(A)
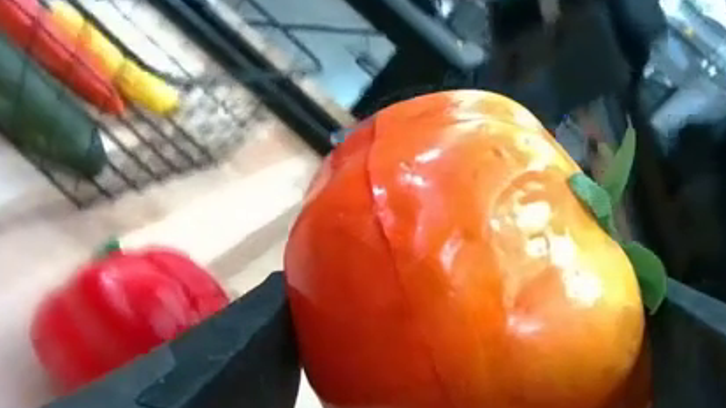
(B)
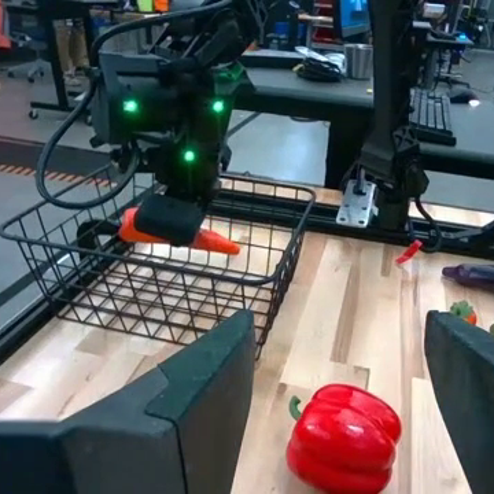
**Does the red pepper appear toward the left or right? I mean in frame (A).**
Left.

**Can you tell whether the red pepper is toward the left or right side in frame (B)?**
Right.

